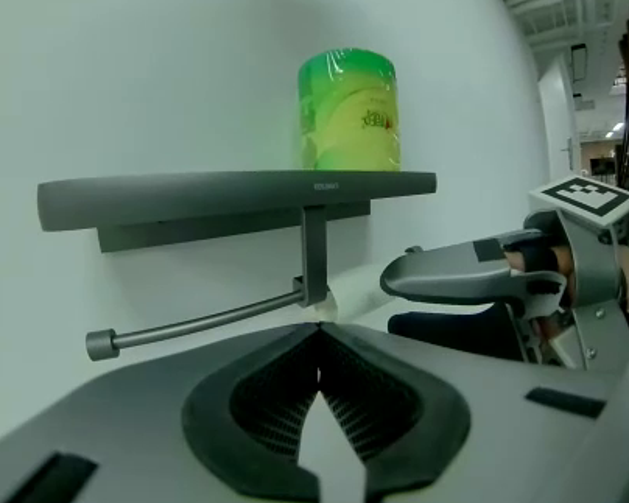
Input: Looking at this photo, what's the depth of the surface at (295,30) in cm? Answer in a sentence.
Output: The surface at (295,30) has a depth from the camera of 18.1 centimeters.
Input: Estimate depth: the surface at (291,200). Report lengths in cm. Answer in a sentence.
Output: Along the camera's viewing axis, the surface at (291,200) is 12.2 centimeters out.
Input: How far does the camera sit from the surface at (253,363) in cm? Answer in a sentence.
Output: The photo places the surface at (253,363) at a depth of 7.5 centimeters.
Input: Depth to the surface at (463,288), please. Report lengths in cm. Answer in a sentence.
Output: The distance between the lens and the surface at (463,288) is 13.0 centimeters.
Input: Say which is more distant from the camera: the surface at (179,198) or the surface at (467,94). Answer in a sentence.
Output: In this photo, of the surface at (179,198) and the surface at (467,94), the more distant one is the surface at (467,94).
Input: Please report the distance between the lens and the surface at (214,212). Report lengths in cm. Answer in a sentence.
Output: The camera depth at the surface at (214,212) is 10.1 centimeters.
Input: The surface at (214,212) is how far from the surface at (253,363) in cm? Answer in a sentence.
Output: distance from the surface at (253,363) to the surface at (214,212) is roughly 6.5 centimeters
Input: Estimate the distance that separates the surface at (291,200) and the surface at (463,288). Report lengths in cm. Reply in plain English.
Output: Straight-line distance, the surface at (291,200) to the surface at (463,288): 11.4 centimeters.
